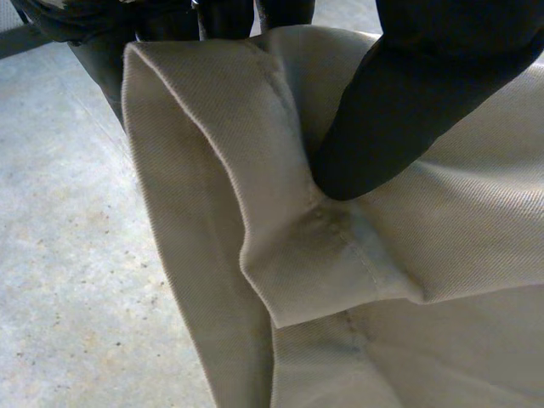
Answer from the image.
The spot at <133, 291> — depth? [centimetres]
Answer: 72.6cm
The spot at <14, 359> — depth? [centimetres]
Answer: 64.2cm
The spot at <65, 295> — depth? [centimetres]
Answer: 71.1cm
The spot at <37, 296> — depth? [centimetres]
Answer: 70.7cm
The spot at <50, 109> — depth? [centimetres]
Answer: 98.4cm
